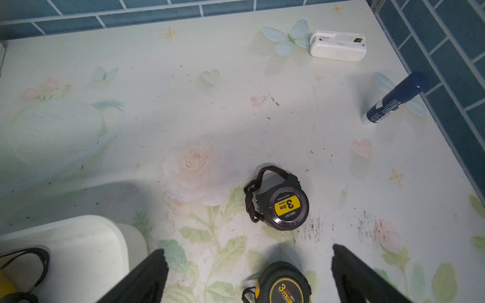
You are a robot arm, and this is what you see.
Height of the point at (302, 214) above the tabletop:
0.037 meters
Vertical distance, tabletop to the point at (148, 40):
0.000 meters
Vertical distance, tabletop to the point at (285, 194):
0.037 meters
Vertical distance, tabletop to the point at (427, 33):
0.022 meters
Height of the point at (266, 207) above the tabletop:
0.035 meters
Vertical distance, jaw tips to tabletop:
0.160 meters
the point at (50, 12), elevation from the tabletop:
0.021 meters
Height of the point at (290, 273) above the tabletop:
0.040 meters
